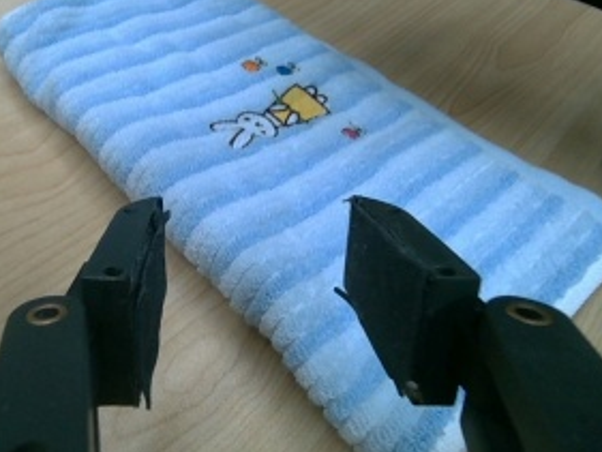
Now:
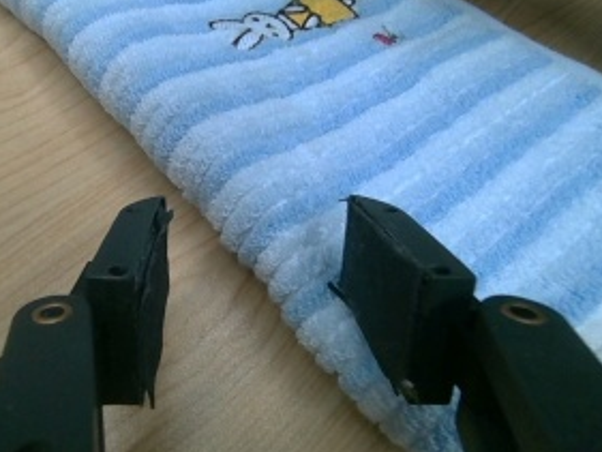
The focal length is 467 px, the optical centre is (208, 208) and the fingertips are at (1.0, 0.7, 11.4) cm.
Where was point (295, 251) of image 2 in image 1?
[287, 315]
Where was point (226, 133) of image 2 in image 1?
[229, 223]
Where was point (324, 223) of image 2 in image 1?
[311, 286]
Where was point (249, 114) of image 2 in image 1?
[246, 205]
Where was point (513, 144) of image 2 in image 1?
[450, 223]
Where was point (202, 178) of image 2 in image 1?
[213, 259]
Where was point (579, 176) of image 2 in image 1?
[501, 247]
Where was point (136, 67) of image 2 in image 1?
[155, 169]
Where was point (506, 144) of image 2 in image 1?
[445, 223]
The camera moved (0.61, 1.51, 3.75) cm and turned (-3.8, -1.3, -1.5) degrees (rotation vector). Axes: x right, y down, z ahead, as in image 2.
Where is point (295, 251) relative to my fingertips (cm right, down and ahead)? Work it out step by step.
In image 1: (287, 315)
Lens distortion: small
With the camera's turn undone = (287, 315) rotated by (3.8, 1.3, 1.5) degrees = (294, 285)
Disparity in y = 285 − 251 = 34 px
Pixels from centre = 285 − 208 = 77 px
Depth = (focal length × move down − pixels from centre × move ahead) / disparity = (467 × 1.51 − 77 × 3.75) / 34 = (705.17 − 288.75) / 34 = 416.42 / 34 = 12.2 cm
Right of the camera = (x − centre x) × depth / focal length = (295 − 208) × 12.2 / 467 = 2.3 cm
Down from the camera = (y − centre y) × depth / focal length = (251 − 208) × 12.2 / 467 = 1.1 cm
Offset = (right, down, depth) − fingertips = (2.3, 1.1, 12.2) − (1.0, 0.7, 11.4) = (1.3, 0.4, 0.8) cm
Between the fingers? maybe
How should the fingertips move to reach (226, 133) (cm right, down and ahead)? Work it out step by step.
In image 1: (229, 223)
Lens distortion: small
With the camera's turn undone = (229, 223) rotated by (3.8, 1.3, 1.5) degrees = (240, 193)
Disparity in y = 193 − 133 = 60 px
Pixels from centre = 193 − 208 = -15 px
Depth = (focal length × move down − pixels from centre × move ahead) / disparity = (467 × 1.51 − (-15) × 3.75) / 60 = (705.17 − (-56.25)) / 60 = 761.42 / 60 = 12.7 cm
Right of the camera = (x − centre x) × depth / focal length = (226 − 208) × 12.7 / 467 = 0.5 cm
Down from the camera = (y − centre y) × depth / focal length = (133 − 208) × 12.7 / 467 = -2.0 cm
Offset = (right, down, depth) − fingertips = (0.5, -2.0, 12.7) − (1.0, 0.7, 11.4) = (-0.5, -2.7, 1.3) cm
Between the fingers? no
